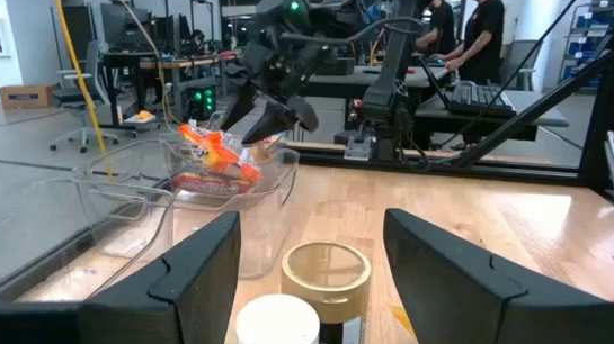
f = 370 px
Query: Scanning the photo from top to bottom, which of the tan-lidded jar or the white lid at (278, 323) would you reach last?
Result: The white lid.
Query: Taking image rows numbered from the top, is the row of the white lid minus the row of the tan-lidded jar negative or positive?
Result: Positive.
